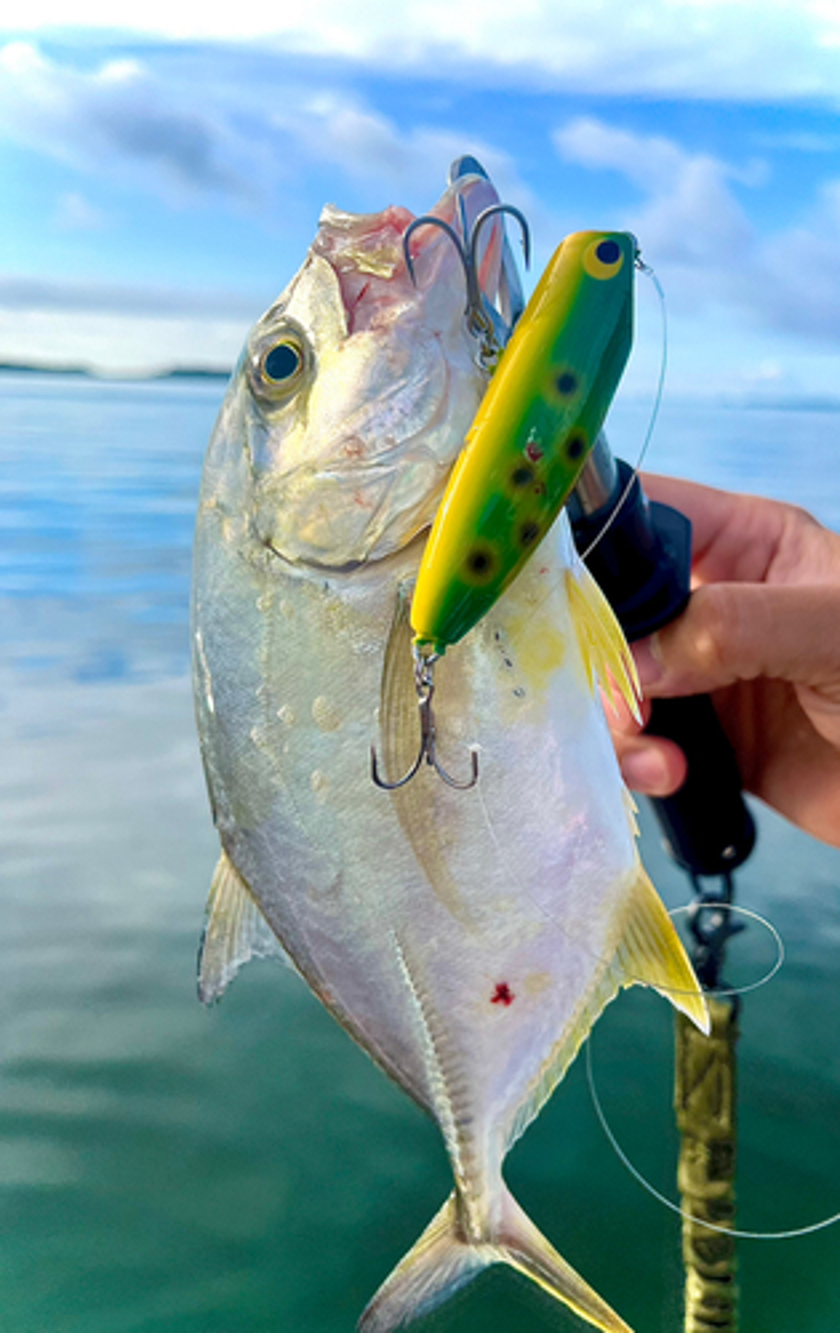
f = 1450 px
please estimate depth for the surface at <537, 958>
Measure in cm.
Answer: I'd say 36.8 cm.
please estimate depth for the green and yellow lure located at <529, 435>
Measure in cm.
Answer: I'd say 29.5 cm.
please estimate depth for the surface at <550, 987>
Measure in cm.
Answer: I'd say 37.3 cm.
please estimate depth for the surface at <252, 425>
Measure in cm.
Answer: I'd say 35.6 cm.
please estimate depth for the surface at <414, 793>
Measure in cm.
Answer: I'd say 35.0 cm.
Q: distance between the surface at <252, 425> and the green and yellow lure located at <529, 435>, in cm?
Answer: Somewhere around 8.9 cm.
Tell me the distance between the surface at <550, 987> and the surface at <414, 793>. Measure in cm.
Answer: Estimated: 6.7 cm.
